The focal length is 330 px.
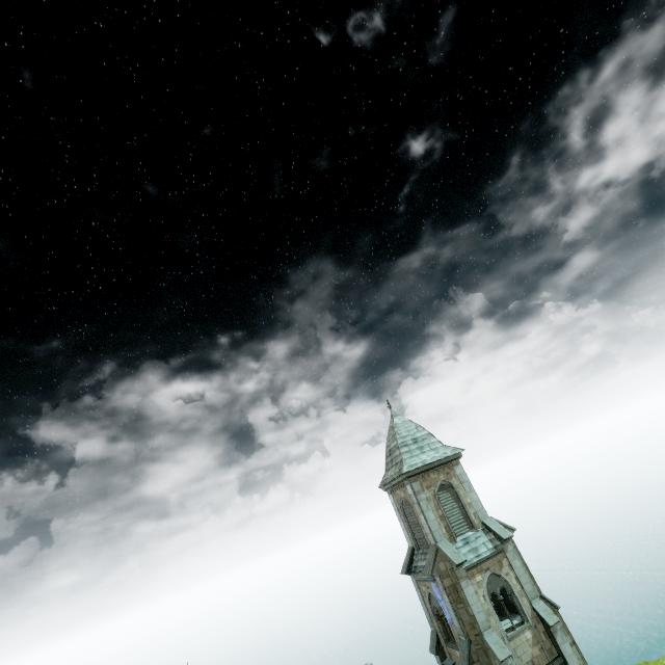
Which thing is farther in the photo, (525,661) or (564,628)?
(564,628)

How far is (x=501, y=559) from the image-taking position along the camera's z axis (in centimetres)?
2266

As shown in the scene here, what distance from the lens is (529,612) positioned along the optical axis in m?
21.2

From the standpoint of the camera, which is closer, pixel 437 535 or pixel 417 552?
pixel 437 535

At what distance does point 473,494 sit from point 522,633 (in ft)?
26.2

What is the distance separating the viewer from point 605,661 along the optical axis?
7775 cm

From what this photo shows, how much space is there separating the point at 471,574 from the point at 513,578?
3.06 m

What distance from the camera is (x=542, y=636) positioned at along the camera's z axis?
812 inches

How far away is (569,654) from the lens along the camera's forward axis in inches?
786

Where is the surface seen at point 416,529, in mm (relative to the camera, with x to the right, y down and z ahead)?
(6454, 15193, 25656)

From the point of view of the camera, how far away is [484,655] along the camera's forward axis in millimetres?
19969

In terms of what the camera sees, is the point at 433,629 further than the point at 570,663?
Yes

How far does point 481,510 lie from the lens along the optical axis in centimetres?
2497

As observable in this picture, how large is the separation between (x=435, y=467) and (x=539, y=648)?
37.4 ft

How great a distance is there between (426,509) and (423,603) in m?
7.17

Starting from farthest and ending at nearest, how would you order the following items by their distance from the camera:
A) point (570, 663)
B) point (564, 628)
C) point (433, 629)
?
1. point (433, 629)
2. point (564, 628)
3. point (570, 663)

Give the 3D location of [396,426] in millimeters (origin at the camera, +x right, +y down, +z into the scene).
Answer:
(5576, 8206, 29016)

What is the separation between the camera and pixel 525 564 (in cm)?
2345

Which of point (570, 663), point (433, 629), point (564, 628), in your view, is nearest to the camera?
point (570, 663)

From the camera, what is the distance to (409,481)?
25156mm

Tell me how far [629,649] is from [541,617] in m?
99.8

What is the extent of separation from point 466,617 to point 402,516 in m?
7.45

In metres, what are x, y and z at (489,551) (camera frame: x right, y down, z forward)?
(10.71, 14.88, 22.62)
